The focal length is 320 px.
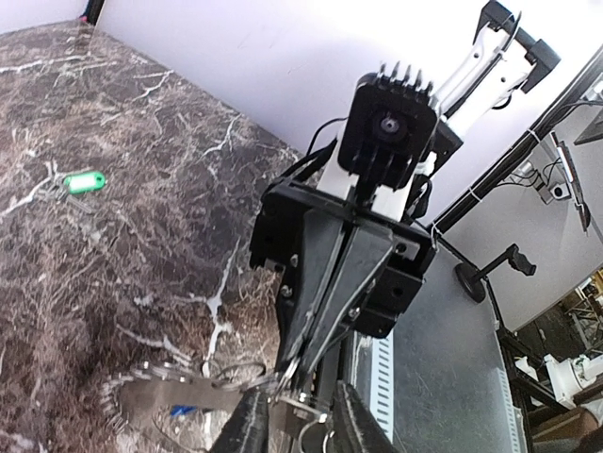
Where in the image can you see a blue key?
(183,410)

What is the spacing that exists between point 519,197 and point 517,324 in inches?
26.64

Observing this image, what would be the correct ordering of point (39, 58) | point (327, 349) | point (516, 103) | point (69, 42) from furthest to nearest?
point (516, 103) > point (69, 42) > point (39, 58) > point (327, 349)

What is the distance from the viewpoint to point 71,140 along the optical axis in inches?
12.46

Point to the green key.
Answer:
(83, 181)

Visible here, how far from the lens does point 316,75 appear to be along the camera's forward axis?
0.614 metres

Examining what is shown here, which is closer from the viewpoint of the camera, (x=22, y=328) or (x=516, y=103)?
(x=22, y=328)

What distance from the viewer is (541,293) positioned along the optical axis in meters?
1.048

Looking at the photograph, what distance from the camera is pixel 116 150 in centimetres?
35.2

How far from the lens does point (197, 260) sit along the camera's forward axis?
325 mm

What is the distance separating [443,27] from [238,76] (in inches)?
17.31

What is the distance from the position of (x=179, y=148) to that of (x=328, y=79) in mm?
354

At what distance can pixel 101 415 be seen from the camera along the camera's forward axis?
17.6 centimetres

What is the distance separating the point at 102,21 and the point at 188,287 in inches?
29.66

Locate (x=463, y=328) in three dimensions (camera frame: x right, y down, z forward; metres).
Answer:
(0.329, 0.196, 0.551)

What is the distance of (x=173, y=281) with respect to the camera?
29.0 centimetres

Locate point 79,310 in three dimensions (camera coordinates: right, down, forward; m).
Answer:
(-0.174, 0.066, 0.217)

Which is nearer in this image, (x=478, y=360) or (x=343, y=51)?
(x=478, y=360)

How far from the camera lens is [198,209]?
0.374 meters

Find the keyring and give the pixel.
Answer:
[154, 395]
